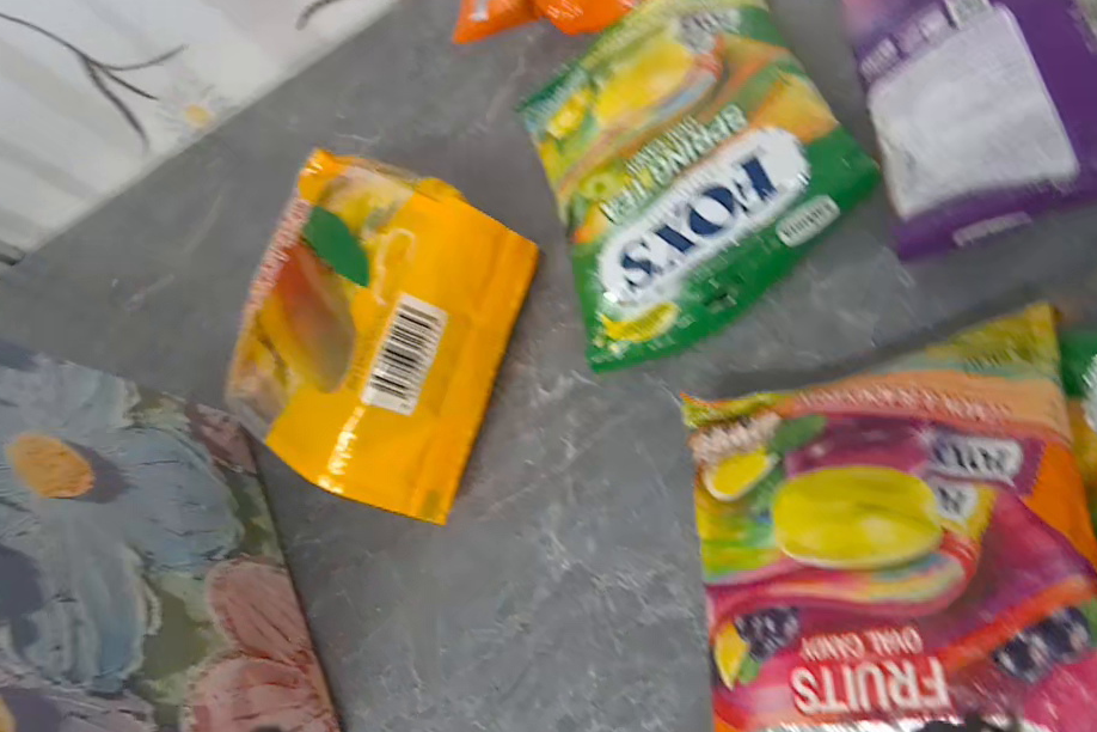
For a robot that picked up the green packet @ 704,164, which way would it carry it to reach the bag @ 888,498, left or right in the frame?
Right

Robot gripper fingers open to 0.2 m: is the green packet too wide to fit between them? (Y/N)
N

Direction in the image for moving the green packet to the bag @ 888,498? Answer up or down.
Down

